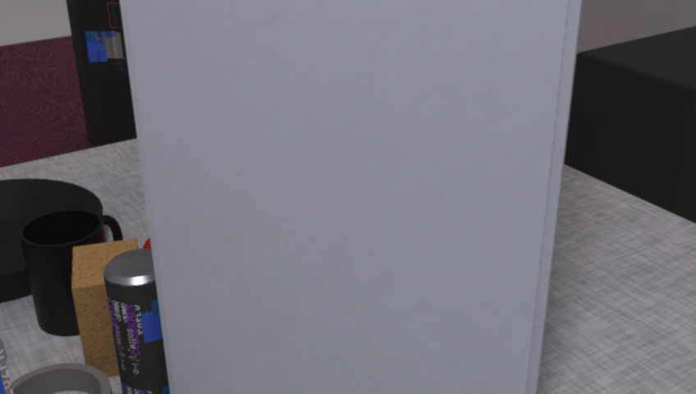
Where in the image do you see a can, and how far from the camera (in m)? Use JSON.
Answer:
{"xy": [136, 322], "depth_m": 0.644}

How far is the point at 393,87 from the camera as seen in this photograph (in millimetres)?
488

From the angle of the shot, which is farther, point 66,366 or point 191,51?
point 66,366

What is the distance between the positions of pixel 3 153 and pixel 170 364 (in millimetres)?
3120

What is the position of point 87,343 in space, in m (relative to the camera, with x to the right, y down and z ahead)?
(-0.225, 0.127, 0.714)

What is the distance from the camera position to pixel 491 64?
0.466 meters

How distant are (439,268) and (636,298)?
0.394 meters

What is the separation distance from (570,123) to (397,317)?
1.147 meters

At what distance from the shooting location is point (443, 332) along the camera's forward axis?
55.2 centimetres

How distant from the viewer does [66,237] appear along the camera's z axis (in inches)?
32.45

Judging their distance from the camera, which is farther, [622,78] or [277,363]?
[622,78]

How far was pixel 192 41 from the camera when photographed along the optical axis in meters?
0.512

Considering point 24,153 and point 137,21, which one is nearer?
point 137,21

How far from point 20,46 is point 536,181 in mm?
4987

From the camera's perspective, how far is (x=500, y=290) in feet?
1.728

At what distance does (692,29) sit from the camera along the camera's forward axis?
168.5 cm

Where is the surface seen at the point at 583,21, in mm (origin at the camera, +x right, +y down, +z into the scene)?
(900, -671, 3159)

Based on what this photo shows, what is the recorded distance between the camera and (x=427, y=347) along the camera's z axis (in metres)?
0.561
